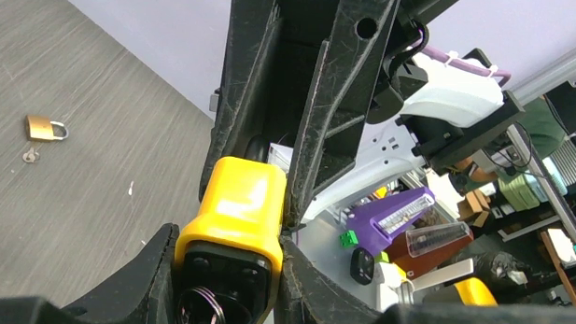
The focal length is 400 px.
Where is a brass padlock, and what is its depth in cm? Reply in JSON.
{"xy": [41, 125], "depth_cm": 55.9}
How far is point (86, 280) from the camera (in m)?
0.51
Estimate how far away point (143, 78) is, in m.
0.77
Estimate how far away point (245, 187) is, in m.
0.12
